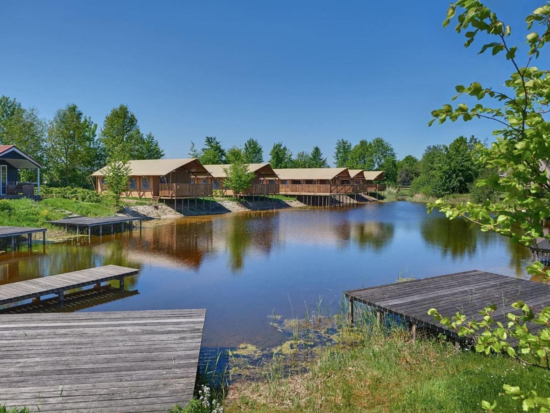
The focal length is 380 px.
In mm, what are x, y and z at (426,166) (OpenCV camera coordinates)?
(27333, -7215, 68312)

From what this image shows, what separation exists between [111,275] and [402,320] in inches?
332

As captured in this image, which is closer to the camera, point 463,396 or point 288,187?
point 463,396

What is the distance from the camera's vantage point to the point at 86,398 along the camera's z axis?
15.6 feet

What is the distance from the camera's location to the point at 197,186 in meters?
35.6

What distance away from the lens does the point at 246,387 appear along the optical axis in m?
6.15

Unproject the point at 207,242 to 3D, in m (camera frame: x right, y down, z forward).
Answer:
(-3.62, 1.94, 20.48)

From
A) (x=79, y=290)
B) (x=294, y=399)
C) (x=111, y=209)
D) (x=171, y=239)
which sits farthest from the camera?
(x=111, y=209)

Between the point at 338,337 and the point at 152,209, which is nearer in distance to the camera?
the point at 338,337

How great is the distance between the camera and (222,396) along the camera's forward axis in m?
5.75

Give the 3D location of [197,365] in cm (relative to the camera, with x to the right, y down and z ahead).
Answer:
(-115, 236, 562)

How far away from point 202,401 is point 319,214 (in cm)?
3194

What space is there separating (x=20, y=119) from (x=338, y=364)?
55521 millimetres

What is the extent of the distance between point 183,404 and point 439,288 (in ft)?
23.6

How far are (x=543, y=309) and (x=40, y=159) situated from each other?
5891 cm

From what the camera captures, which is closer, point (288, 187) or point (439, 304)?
point (439, 304)

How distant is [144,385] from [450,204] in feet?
14.9

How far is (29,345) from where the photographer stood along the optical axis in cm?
610

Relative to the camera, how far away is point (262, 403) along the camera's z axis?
17.7 ft

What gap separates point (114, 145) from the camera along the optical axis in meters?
52.6

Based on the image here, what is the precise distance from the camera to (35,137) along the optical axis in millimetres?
48250

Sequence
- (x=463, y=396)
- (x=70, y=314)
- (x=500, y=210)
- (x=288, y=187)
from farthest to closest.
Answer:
1. (x=288, y=187)
2. (x=70, y=314)
3. (x=463, y=396)
4. (x=500, y=210)

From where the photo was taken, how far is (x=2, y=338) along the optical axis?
6.36 m
